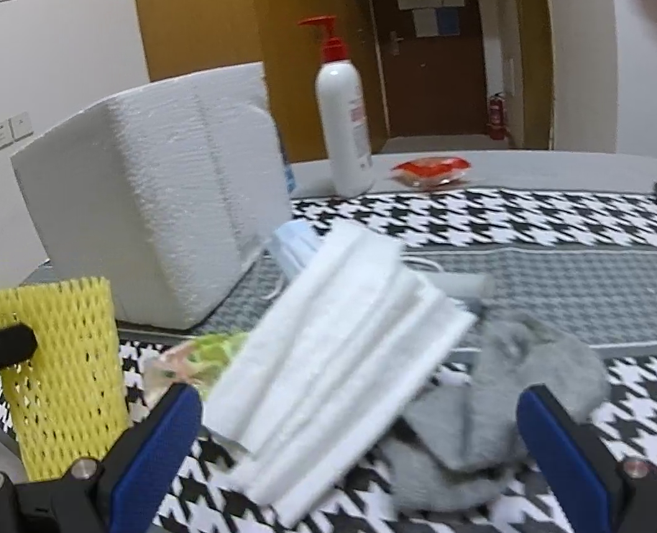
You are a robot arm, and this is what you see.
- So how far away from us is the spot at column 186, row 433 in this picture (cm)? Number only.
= 10.0
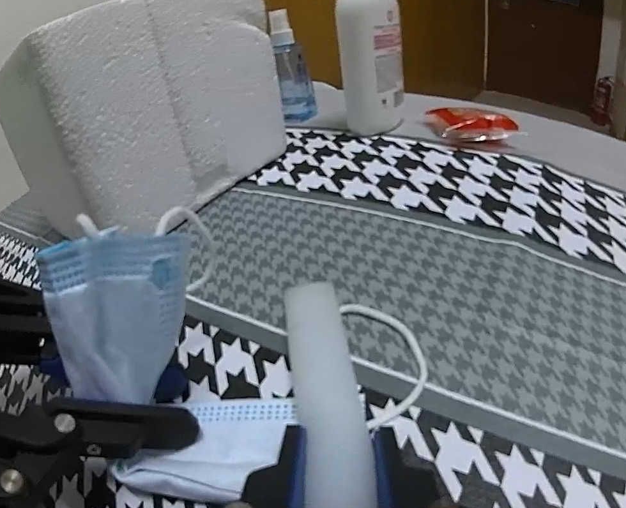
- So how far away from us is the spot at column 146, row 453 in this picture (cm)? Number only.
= 12.1
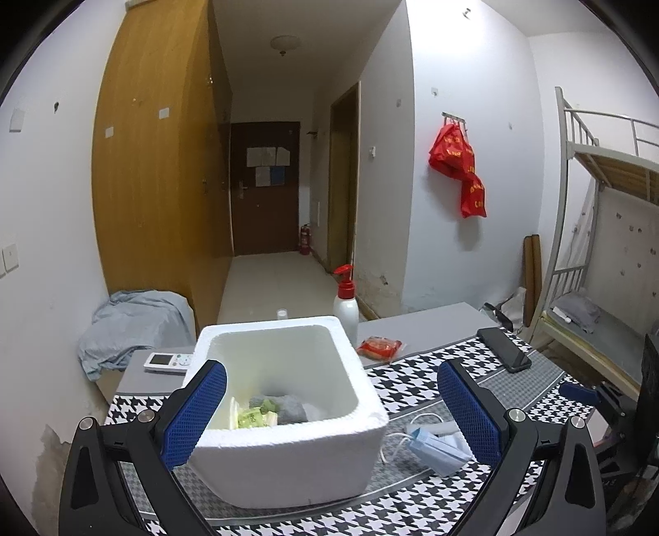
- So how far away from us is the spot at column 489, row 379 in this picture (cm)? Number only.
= 40.8
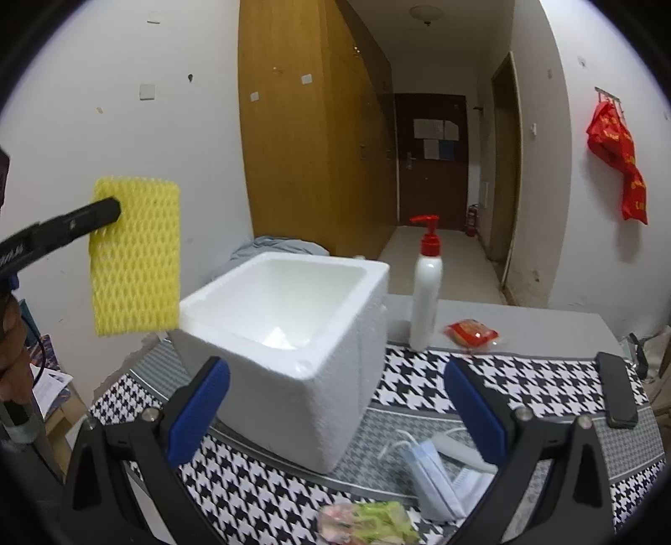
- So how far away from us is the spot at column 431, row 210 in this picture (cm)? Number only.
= 352.7
